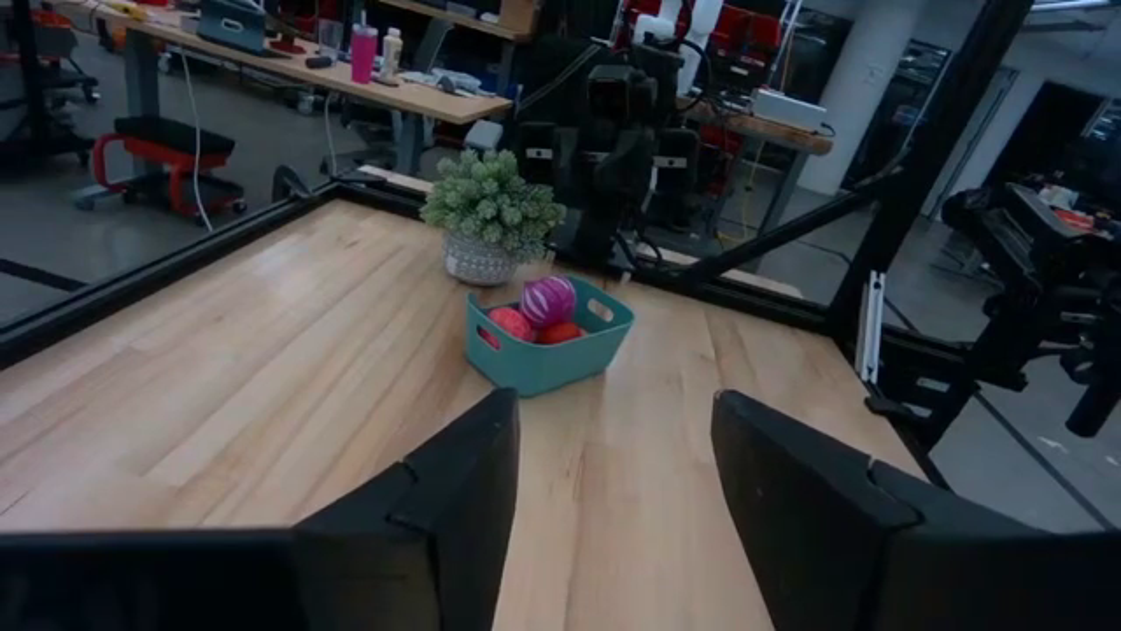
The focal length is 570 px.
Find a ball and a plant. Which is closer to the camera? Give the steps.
Ball: pixel (550, 291), depth ≈ 52.3 cm
Plant: pixel (484, 204), depth ≈ 58.7 cm
Comparison: 52.3 < 58.7
Closer to the camera: ball
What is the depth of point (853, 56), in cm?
451.0
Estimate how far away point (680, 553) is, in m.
0.380
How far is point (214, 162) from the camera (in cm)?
238.4
